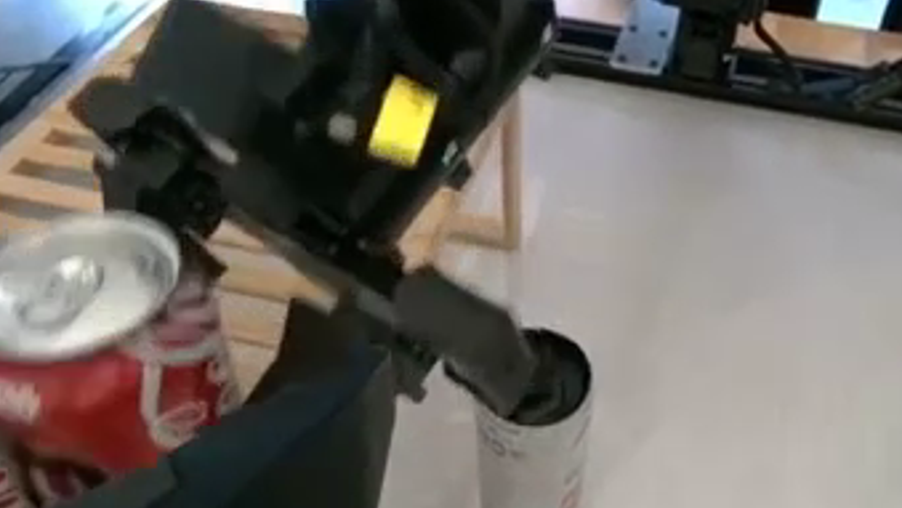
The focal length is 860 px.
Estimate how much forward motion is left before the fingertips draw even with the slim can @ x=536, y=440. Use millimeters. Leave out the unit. 238
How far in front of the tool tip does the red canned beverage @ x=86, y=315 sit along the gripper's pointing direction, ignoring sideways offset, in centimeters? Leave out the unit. 11.2
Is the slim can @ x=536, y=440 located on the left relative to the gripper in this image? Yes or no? Yes.
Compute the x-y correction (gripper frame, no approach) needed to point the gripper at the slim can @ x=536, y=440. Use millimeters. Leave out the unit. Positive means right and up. (-26, -166)
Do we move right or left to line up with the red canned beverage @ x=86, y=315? left
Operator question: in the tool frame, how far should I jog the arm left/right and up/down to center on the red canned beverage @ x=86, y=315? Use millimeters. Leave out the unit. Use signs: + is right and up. (-140, -44)
